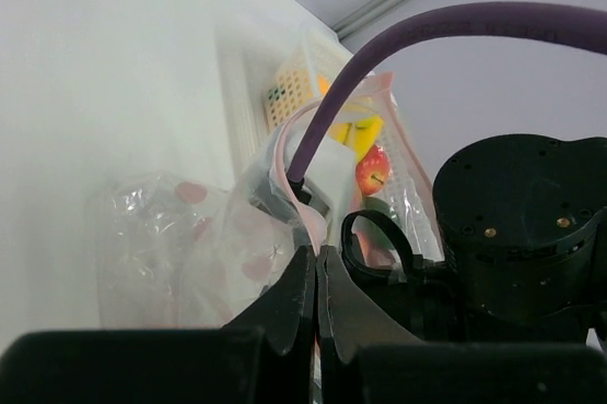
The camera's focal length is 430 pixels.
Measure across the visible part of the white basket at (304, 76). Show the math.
Real size ~ 14.3 cm
Opposite edges: (268, 127), (331, 37)
Apparent size = sqrt((331 - 268)**2 + (127 - 37)**2) = 110 px
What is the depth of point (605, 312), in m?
0.17
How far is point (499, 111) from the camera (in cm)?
74.3
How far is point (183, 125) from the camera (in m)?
0.43
